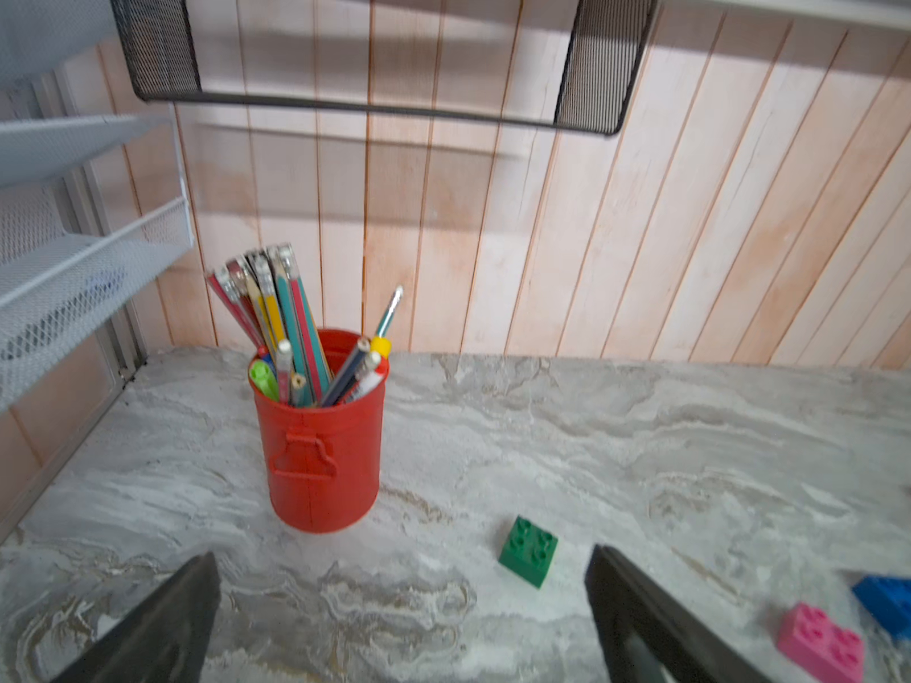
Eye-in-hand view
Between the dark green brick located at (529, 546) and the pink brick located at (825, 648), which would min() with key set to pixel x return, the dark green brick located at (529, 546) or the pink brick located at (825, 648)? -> the dark green brick
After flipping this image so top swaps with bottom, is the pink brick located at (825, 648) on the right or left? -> right
